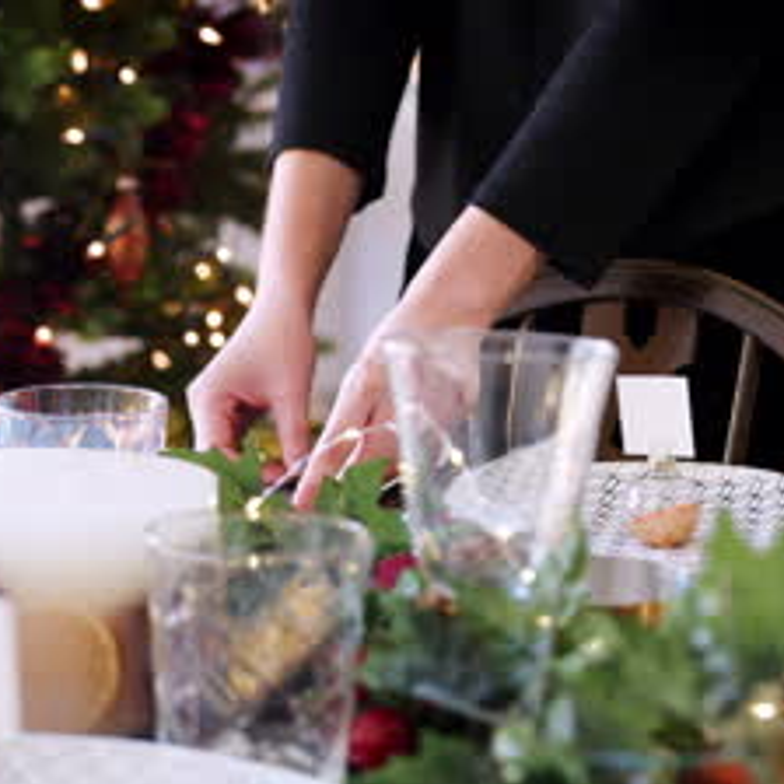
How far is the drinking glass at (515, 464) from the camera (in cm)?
70.4
